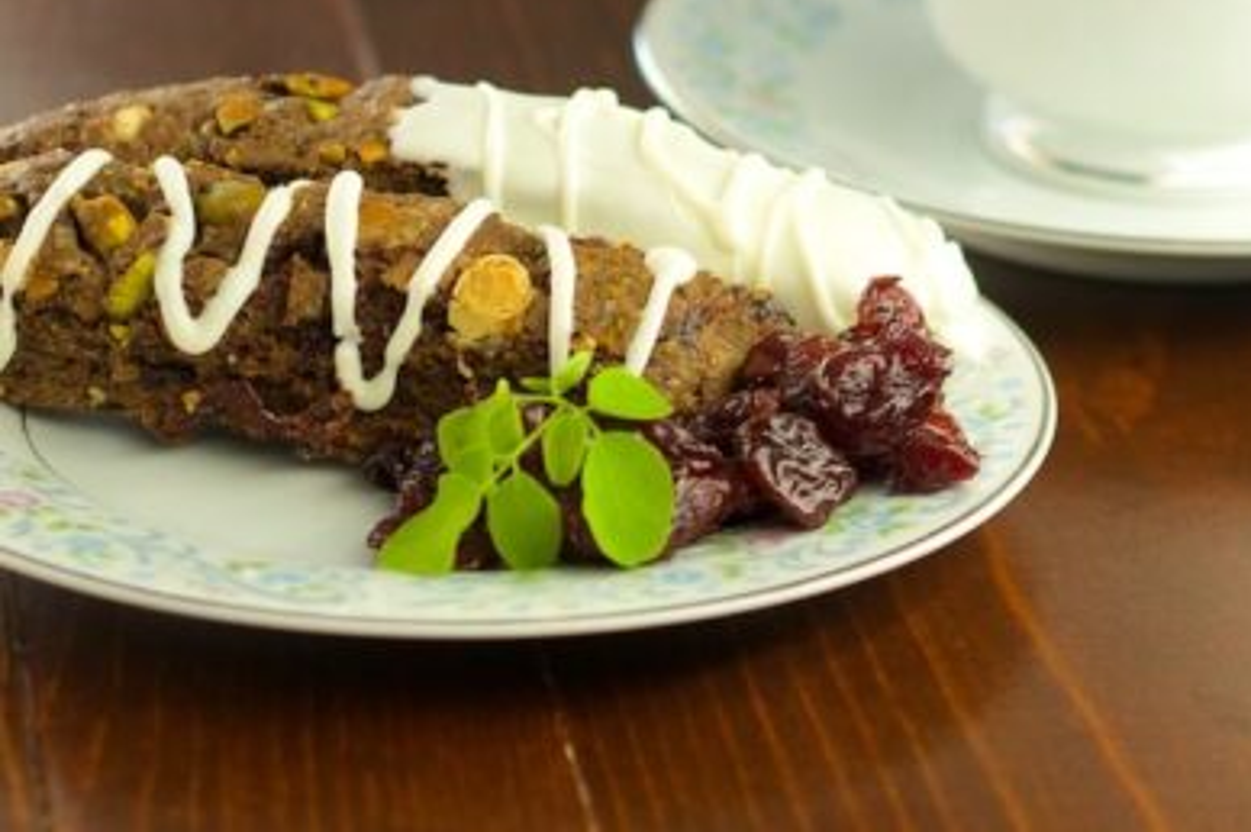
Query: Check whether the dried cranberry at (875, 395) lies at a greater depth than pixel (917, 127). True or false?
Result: False
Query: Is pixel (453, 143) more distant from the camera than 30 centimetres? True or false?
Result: True
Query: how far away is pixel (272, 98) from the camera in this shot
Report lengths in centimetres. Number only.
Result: 61.8
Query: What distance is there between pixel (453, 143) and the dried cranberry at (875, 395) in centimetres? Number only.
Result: 6.5
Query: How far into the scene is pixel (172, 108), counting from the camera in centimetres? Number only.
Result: 61.6
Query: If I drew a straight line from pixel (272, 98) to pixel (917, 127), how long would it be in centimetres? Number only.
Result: 11.0
